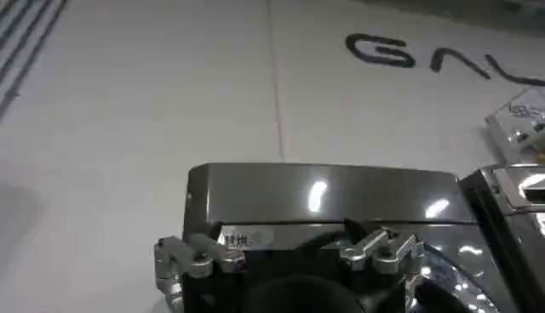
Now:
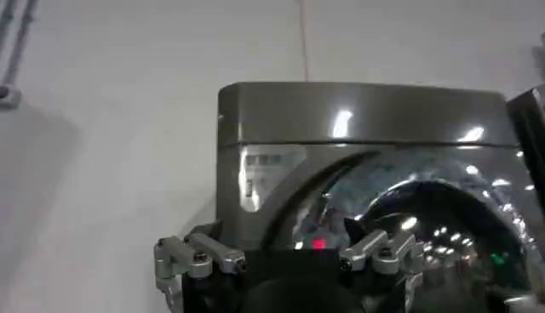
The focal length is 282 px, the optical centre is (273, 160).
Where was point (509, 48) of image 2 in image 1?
[460, 128]
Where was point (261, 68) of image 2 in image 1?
[238, 143]
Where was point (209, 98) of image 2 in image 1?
[185, 171]
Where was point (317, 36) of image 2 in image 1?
[291, 115]
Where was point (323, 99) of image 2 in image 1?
[292, 179]
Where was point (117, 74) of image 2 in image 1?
[94, 147]
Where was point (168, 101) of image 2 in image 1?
[143, 174]
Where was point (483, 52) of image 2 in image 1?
[439, 131]
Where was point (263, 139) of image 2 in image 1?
[233, 220]
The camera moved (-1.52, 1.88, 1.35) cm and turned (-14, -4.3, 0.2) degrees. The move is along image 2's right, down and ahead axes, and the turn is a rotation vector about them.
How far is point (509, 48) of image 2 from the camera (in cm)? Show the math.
In image 1: (460, 128)
Lens distortion: small
With the camera's turn undone = (460, 128) rotated by (14, 4.3, -0.2) degrees = (505, 50)
Disparity in x = 505 − 509 = -4 px, too small to triangulate
Depth by eye ≈ 191.8 cm
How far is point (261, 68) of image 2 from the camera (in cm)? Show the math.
In image 1: (238, 143)
Lens distortion: small
With the camera's turn undone = (238, 143) rotated by (14, 4.3, -0.2) degrees = (258, 72)
Disparity in y = 72 − 68 = 4 px, too small to triangulate
Depth by eye ≈ 150.1 cm
